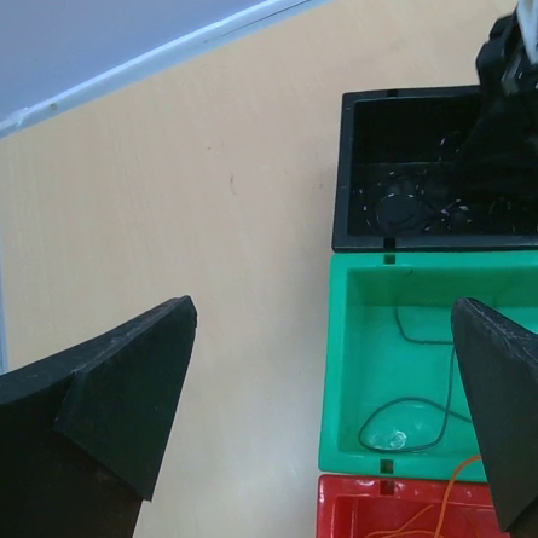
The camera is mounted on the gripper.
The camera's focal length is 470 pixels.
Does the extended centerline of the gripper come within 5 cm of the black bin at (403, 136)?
No.
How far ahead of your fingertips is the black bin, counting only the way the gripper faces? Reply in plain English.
20.4 cm.
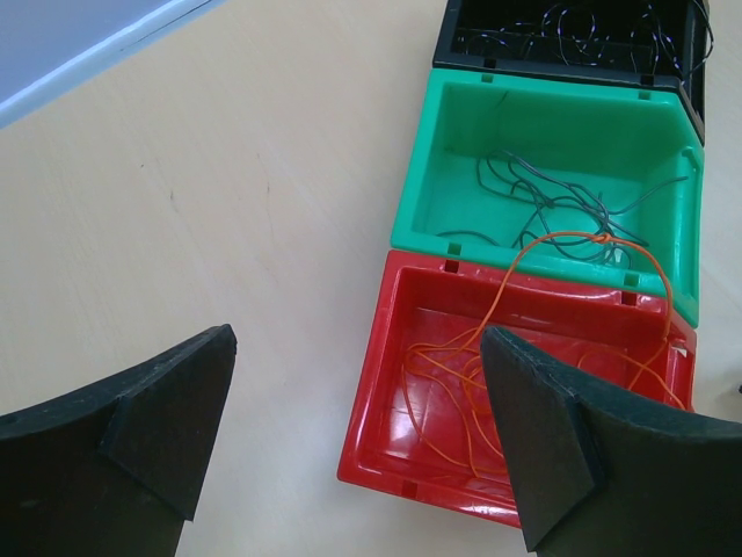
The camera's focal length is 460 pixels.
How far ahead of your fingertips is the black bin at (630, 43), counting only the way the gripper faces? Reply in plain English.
27.5 cm.
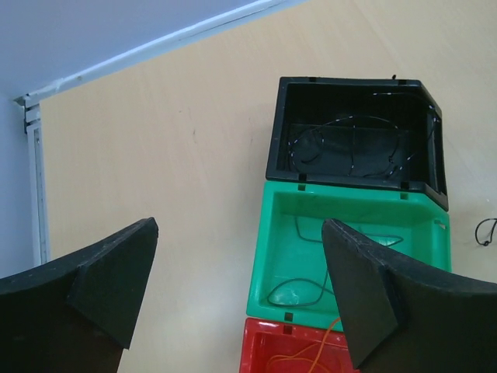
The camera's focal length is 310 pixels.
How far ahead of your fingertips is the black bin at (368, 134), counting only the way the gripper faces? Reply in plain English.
20.3 cm.
